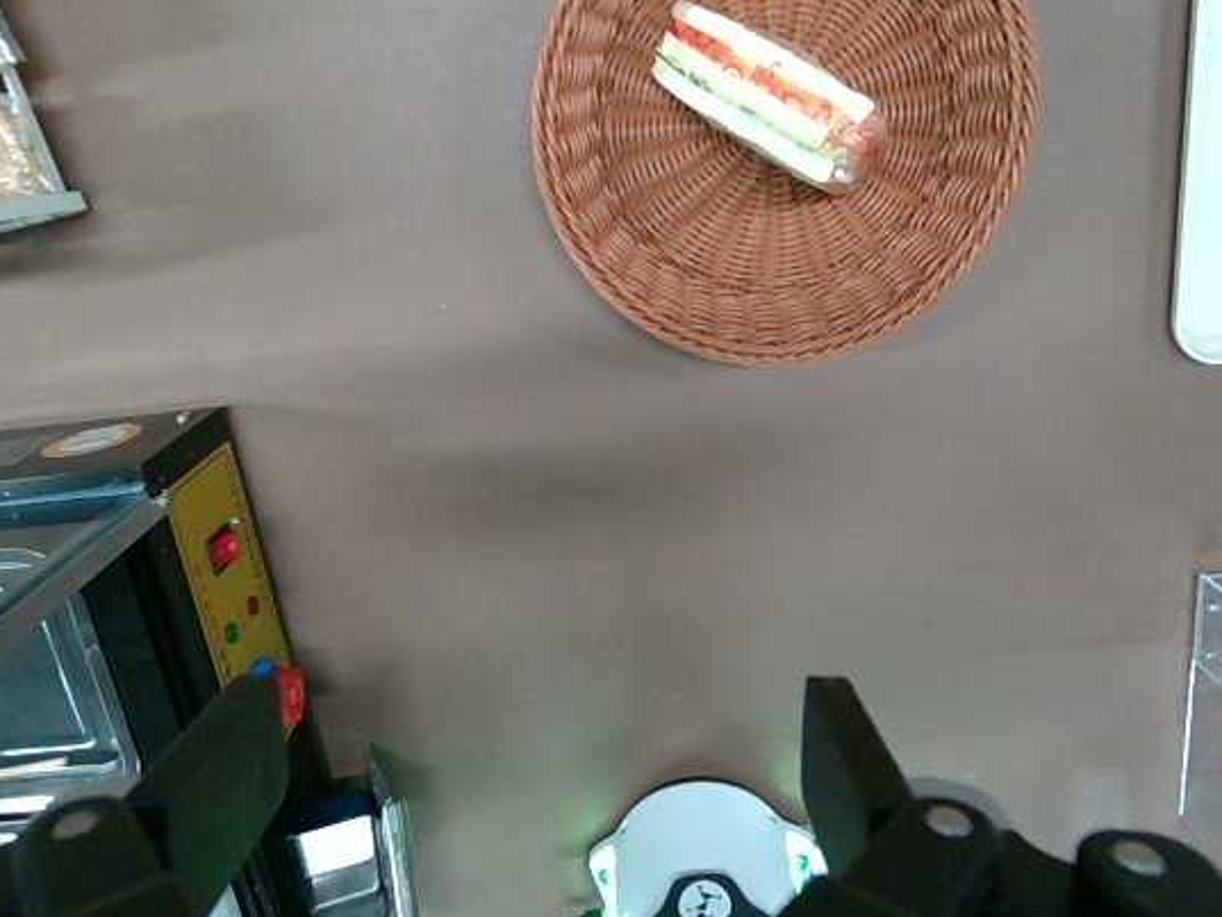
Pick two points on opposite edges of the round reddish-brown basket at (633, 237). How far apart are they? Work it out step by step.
Actual size ≈ 29.1 cm
Opposite edges: (533, 106), (1038, 106)
Size in the image = 1038 - 533 = 505 px
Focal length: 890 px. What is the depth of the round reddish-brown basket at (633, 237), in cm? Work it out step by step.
Distance = focal length * actual size / size in the image = 890 * 29.1 / 505 = 51.3 cm
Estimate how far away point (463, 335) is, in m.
0.611
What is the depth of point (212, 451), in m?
0.598
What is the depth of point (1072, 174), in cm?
57.0
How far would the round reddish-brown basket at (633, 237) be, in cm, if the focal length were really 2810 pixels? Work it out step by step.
Distance = focal length * actual size / size in the image = 2810 * 29.1 / 505 = 161.9 cm
